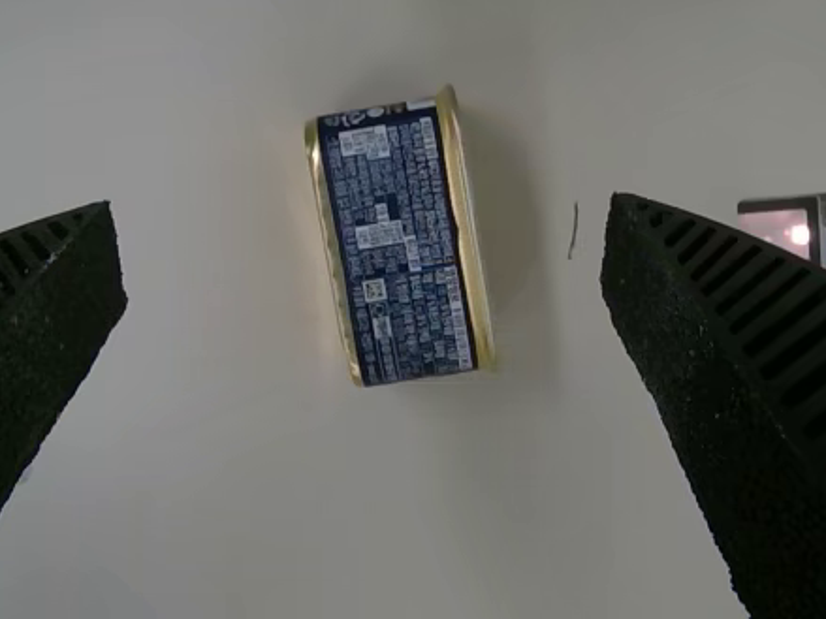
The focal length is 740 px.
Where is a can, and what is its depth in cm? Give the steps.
Pixel: (388, 164)
Endpoints: (378, 108), (424, 377)
Span in pixels = √((424 − 378)² + (377 − 108)²) = 273 px
Real span ≈ 9.0 cm
Distance = focal length × real span / span in pixels = 740 × 9.0 / 273 = 24.4 cm
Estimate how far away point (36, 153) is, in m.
0.276
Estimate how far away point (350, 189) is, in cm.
23.7
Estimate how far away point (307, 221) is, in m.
0.288
